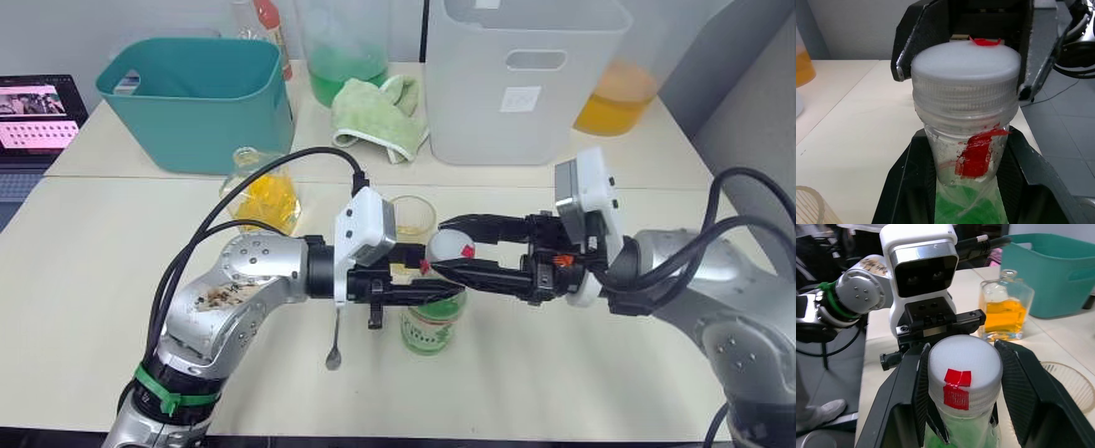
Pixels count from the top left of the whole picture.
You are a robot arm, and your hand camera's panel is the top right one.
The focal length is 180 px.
- Judge whether the white cap at (964, 70) lies more than 5 inches away from the camera. Answer yes or no.
- No.
- What's the depth of the surface at (1005, 145) in this frame?
- Approx. 2.6 inches.
- What's the distance from my viewpoint to the surface at (847, 100)?
- Approx. 16.7 inches.
- Distance of the surface at (847, 100) relative to the white cap at (964, 70)?
- Approx. 17.3 inches.
- How far from the camera would you say the surface at (960, 189) is?
- Approx. 2.9 inches.
